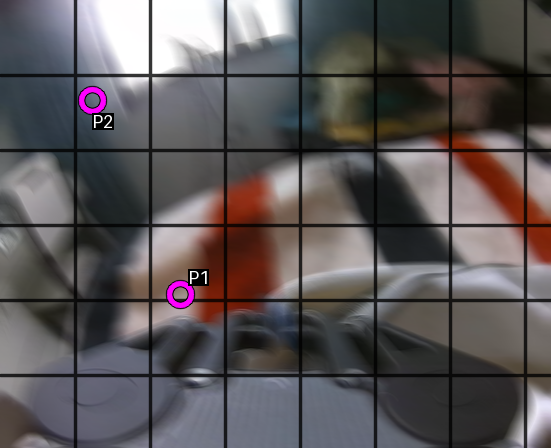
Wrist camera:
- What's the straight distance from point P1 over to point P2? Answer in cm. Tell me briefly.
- Around 145.2 centimetres.
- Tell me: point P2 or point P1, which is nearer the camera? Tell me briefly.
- point P1
